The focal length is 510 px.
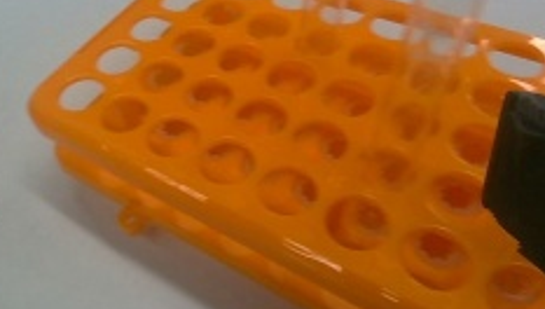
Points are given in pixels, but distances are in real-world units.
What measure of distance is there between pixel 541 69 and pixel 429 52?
0.293 feet

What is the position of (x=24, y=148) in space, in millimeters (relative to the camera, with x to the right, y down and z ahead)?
(-121, -2, 234)

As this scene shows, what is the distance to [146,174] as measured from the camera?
0.168 m

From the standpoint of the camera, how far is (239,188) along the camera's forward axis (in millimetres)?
161

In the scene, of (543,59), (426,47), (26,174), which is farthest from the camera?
(26,174)

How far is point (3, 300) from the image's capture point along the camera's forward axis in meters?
0.189

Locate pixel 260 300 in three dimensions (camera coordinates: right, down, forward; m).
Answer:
(-0.005, 0.053, 0.190)

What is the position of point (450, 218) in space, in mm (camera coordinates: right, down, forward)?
(49, 18, 154)

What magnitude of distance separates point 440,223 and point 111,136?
0.109m

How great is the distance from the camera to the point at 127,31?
210 millimetres

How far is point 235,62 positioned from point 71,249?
10.2 centimetres

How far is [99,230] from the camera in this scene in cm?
20.8

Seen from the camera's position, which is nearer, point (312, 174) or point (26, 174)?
point (312, 174)

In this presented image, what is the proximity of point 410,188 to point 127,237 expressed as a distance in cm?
11.2

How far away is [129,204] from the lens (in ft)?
0.632

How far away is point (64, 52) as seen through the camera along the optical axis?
276 mm

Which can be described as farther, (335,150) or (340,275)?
(335,150)

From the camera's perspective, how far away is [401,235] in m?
0.152

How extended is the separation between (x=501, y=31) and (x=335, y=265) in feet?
0.390

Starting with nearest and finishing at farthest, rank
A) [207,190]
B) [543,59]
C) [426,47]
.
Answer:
[426,47], [207,190], [543,59]

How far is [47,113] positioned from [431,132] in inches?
5.37

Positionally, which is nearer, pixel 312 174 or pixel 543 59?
pixel 312 174

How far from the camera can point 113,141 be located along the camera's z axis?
17.4cm
